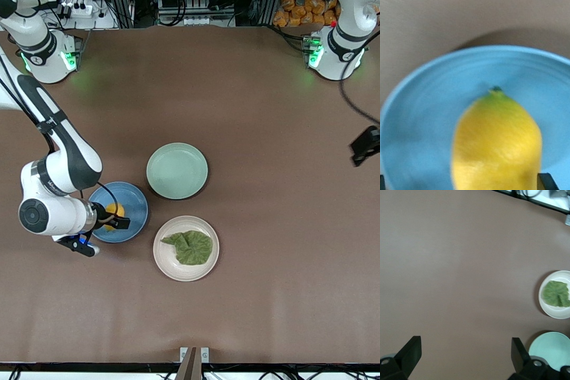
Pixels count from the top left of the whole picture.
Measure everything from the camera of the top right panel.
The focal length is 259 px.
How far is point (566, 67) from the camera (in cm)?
18.2
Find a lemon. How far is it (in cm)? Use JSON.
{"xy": [497, 152], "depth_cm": 15.9}
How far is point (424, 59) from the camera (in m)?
0.210
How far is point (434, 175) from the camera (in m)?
0.242
